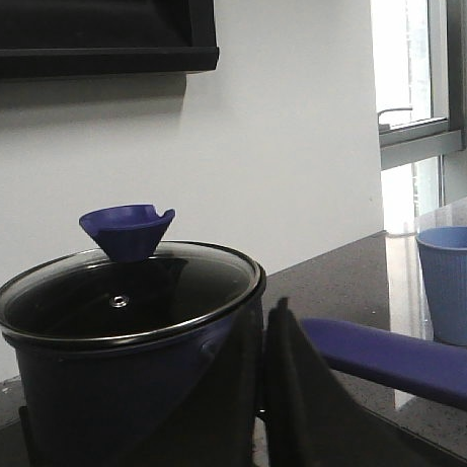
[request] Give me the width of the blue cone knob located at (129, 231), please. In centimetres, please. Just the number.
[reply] 4.6
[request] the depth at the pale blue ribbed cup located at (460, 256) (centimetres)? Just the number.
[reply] 47.3
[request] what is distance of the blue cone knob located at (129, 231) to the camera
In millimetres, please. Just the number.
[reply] 300
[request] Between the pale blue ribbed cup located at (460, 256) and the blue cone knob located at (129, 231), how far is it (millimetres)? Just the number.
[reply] 319
